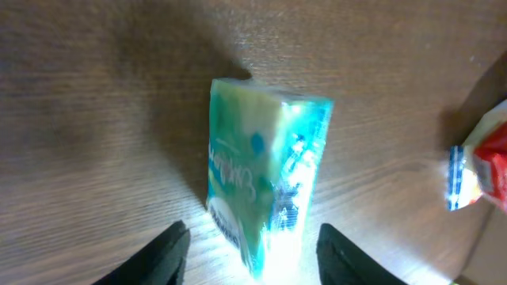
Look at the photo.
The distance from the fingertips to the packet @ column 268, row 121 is 0.04 metres.
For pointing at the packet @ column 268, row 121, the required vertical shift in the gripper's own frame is up.
